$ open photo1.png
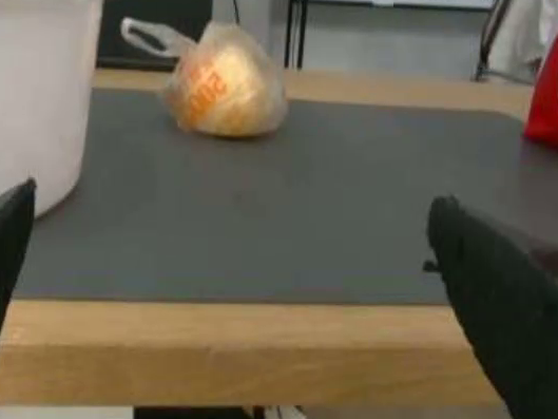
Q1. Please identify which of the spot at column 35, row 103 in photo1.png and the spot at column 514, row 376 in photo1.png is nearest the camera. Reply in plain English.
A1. Of the spot at column 514, row 376 in photo1.png and the spot at column 35, row 103 in photo1.png, the one nearer the lens is the spot at column 514, row 376 in photo1.png.

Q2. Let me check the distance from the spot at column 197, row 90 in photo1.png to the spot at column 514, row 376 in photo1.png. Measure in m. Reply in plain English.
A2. The vector from the spot at column 197, row 90 in photo1.png to the spot at column 514, row 376 in photo1.png has a length of 0.337 meters.

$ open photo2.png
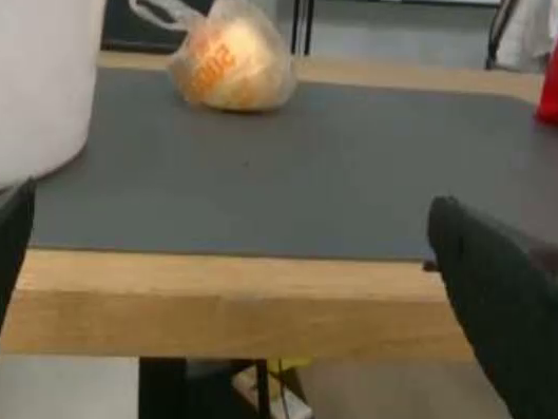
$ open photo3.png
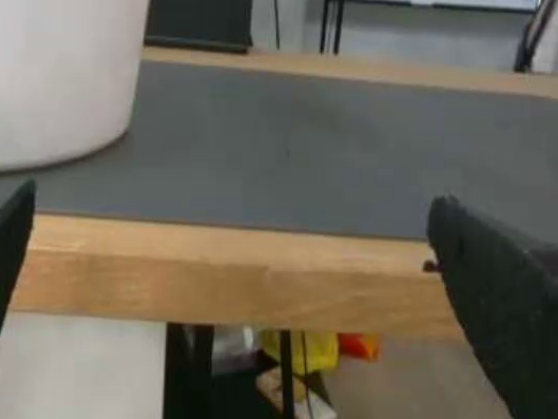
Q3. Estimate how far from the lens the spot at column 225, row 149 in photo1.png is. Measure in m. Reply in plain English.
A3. Measured from the camera, the spot at column 225, row 149 in photo1.png is 0.409 meters away.

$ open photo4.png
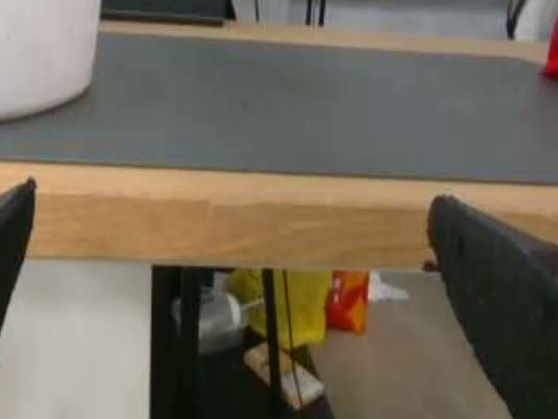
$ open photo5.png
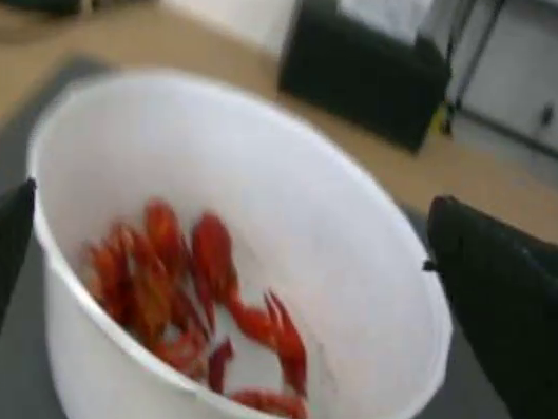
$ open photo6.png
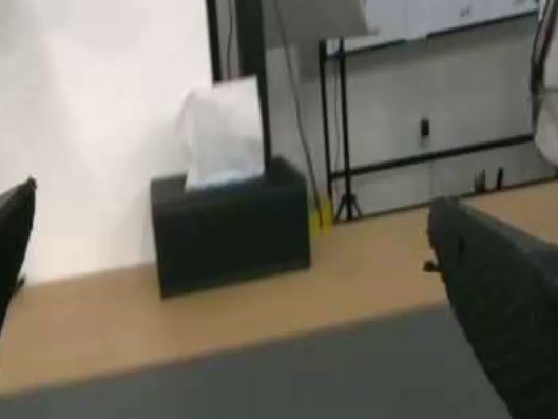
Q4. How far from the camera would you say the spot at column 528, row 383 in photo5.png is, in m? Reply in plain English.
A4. The spot at column 528, row 383 in photo5.png appears at a camera distance of 0.100 meters.

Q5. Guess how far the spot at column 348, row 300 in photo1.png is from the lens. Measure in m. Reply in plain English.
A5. The camera's distance to the spot at column 348, row 300 in photo1.png comes out to 0.246 meters.

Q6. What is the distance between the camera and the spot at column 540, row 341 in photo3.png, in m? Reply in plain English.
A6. The spot at column 540, row 341 in photo3.png sits 0.098 meters from the camera.

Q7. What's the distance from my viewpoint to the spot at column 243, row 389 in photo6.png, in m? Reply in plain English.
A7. From the lens, the spot at column 243, row 389 in photo6.png is about 0.471 meters away.

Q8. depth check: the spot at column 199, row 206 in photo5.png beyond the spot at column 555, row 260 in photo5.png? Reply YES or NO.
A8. YES

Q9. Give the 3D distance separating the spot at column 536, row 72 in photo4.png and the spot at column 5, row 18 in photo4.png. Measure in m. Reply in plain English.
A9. The distance of the spot at column 536, row 72 in photo4.png from the spot at column 5, row 18 in photo4.png is about 0.531 meters.

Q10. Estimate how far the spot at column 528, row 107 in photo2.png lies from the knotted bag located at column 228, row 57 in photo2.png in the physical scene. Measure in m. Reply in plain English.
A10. The real-world distance between the knotted bag located at column 228, row 57 in photo2.png and the spot at column 528, row 107 in photo2.png is approximately 0.385 meters.

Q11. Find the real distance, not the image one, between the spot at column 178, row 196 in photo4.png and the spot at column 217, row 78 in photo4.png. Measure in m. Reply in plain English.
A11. distance from the spot at column 178, row 196 in photo4.png to the spot at column 217, row 78 in photo4.png is roughly 0.197 meters

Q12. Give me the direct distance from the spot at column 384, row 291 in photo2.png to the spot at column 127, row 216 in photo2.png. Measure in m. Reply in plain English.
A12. The segment joining the spot at column 384, row 291 in photo2.png and the spot at column 127, row 216 in photo2.png has a length of 0.119 meters.

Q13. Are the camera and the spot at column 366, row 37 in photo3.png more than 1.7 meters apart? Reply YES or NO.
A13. YES

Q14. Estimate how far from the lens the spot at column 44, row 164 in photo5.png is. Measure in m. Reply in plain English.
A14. The z-distance from the camera to the spot at column 44, row 164 in photo5.png is 0.244 meters.

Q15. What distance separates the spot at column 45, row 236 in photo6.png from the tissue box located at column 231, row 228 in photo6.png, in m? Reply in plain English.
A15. The direct distance between the spot at column 45, row 236 in photo6.png and the tissue box located at column 231, row 228 in photo6.png works out to 0.294 meters.

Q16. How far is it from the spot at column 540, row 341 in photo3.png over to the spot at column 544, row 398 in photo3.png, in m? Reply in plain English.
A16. A string stretched from the spot at column 540, row 341 in photo3.png to the spot at column 544, row 398 in photo3.png would measure 0.007 meters.

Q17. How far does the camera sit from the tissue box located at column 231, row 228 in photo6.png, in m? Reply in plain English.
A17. The tissue box located at column 231, row 228 in photo6.png sits 0.657 meters from the camera.

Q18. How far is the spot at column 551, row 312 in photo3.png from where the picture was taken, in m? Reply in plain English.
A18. The range from the camera to the spot at column 551, row 312 in photo3.png is 0.096 meters.

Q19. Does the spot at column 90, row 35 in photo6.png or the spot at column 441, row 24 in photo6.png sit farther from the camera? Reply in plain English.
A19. Checking the spot at column 90, row 35 in photo6.png against the spot at column 441, row 24 in photo6.png, the farther from the camera turns out to be the spot at column 441, row 24 in photo6.png.

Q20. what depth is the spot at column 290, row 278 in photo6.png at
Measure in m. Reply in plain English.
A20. The spot at column 290, row 278 in photo6.png has a depth from the camera of 0.670 meters.

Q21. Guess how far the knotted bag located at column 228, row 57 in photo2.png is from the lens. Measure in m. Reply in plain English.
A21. Measured from the camera, the knotted bag located at column 228, row 57 in photo2.png is 0.409 meters away.

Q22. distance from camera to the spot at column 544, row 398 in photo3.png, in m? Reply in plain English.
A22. The distance from the camera to the spot at column 544, row 398 in photo3.png is 0.097 meters.

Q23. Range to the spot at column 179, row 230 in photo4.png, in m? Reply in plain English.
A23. The z-distance from the camera to the spot at column 179, row 230 in photo4.png is 0.212 meters.

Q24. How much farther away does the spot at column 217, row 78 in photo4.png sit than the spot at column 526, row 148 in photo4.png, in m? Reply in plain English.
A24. The additional distance from the camera to the spot at column 217, row 78 in photo4.png, beyond the spot at column 526, row 148 in photo4.png, is 0.075 meters.

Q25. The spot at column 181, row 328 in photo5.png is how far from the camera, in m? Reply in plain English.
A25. Measured from the camera, the spot at column 181, row 328 in photo5.png is 0.310 meters away.

